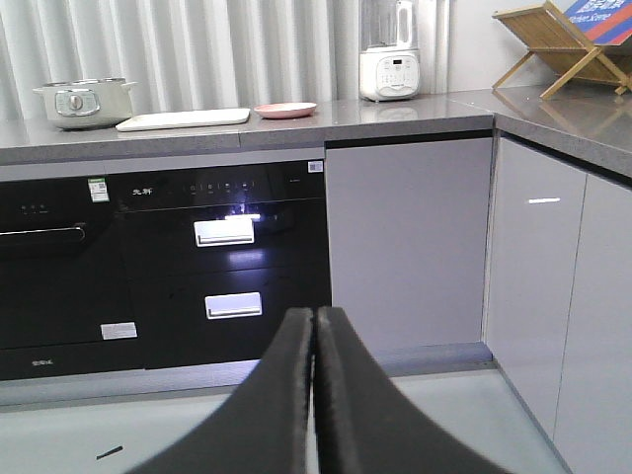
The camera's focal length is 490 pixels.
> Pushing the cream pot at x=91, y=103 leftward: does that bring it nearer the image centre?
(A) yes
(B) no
B
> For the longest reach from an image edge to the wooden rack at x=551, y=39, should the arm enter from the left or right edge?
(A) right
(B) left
B
